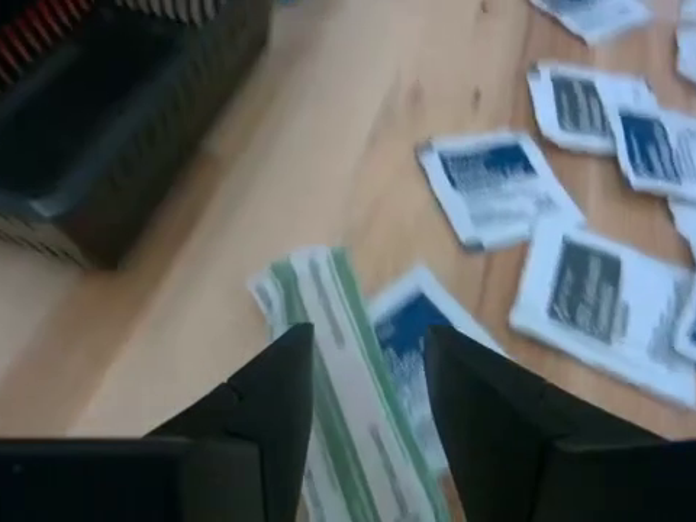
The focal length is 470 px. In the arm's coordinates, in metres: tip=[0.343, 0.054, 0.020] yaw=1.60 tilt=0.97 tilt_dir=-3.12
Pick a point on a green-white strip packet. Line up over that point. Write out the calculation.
Green-white strip packet: pixel (348, 348)
Where the gripper would land: (365, 391)
Gap right in the image ≈ -0.005 m
Gap up in the image ≈ 0.013 m
Image right, in the arm's axes = (cos(yaw), sin(yaw)) = (cos(1.60), sin(1.60)) = (-0.029, 1.000)
Image up, in the arm's axes = (-sin(yaw), cos(yaw)) = (-1.000, -0.029)
Move = gap right · image right + gap up · image up = -0.005 · (-0.029, 1.000) + 0.013 · (-1.000, -0.029) = (-0.013, -0.005) m
Goal = tip + move = (0.343, 0.054) + (-0.013, -0.005) = (0.330, 0.049) m
Distance to move = √((-0.013)² + (-0.005)²) = 0.014 m
Lined up before moving (within 0.02 m)? 0.014 < 0.02, so yes
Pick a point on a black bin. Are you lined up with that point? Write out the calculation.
Black bin: pixel (65, 131)
Where the gripper would land: (365, 391)
Gap right in the image ≈ -0.113 m
Gap up in the image ≈ 0.100 m
Image right, in the arm's axes = (cos(yaw), sin(yaw)) = (cos(1.60), sin(1.60)) = (-0.029, 1.000)
Image up, in the arm's axes = (-sin(yaw), cos(yaw)) = (-1.000, -0.029)
Move = gap right · image right + gap up · image up = -0.113 · (-0.029, 1.000) + 0.100 · (-1.000, -0.029) = (-0.097, -0.116) m
Goal = tip + move = (0.343, 0.054) + (-0.097, -0.116) = (0.246, -0.062) m
Distance to move = √((-0.097)² + (-0.116)²) = 0.151 m
Lined up (within 0.02 m)? 0.151 ≥ 0.02, so no
